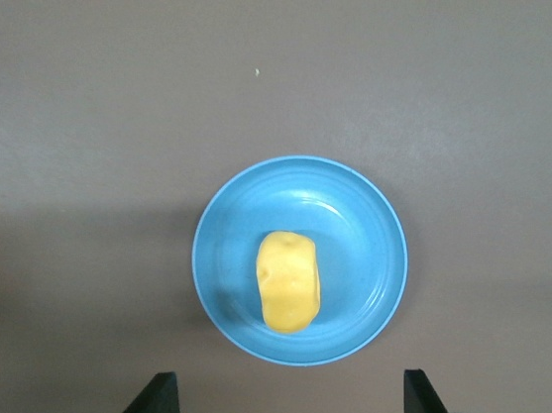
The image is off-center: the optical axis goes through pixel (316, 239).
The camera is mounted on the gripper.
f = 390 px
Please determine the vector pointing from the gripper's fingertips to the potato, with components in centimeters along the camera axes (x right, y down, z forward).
(-1.3, -2.5, 16.2)
